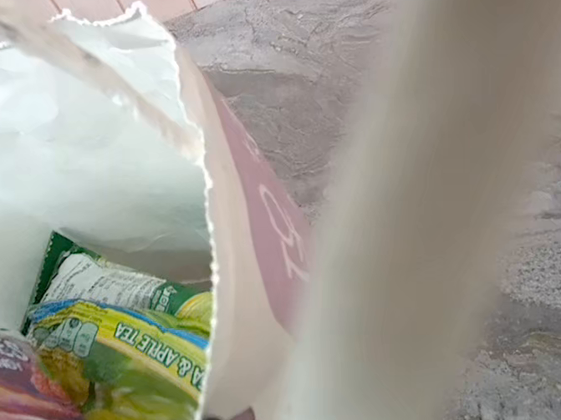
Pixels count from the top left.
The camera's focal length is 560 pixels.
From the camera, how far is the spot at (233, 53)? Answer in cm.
Approximately 55.0 cm.

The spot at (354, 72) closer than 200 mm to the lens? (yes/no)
No.

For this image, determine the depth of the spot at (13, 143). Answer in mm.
215 mm, roughly.

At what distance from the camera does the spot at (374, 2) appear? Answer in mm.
I'd estimate 514 mm.

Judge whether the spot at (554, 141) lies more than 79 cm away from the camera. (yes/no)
No.

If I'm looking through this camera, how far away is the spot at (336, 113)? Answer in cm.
The camera is 46.6 cm from the spot at (336, 113).

